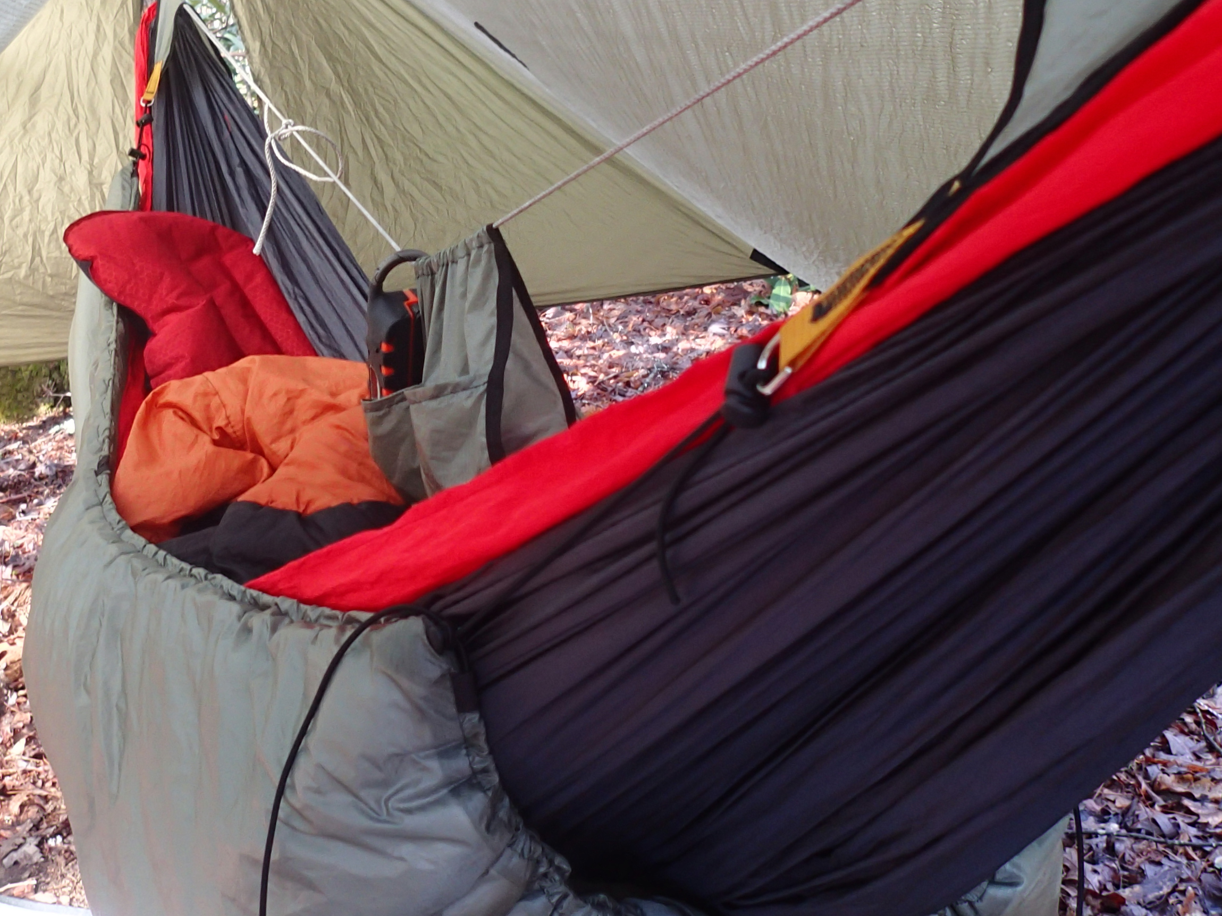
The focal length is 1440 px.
The distance between the lens and the black shock cord @ (673,495) is 109.9 centimeters.
